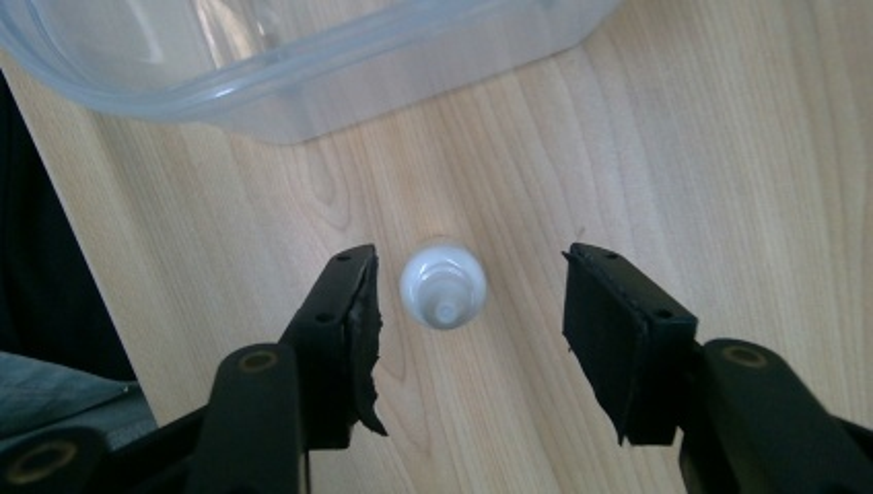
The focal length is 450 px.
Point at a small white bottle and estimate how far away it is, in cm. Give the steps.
Location: (443, 285)
Edge pixels: (413, 316), (473, 256)
Size in pixels = √((473 - 413)² + (316 - 256)²) = 85 px
Physical size ≈ 2.9 cm
Distance from the camera = focal length × physical size / size in pixels = 450 × 2.9 / 85 = 15.4 cm
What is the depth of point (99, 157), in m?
0.199
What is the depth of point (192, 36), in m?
0.193
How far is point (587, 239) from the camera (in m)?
0.206
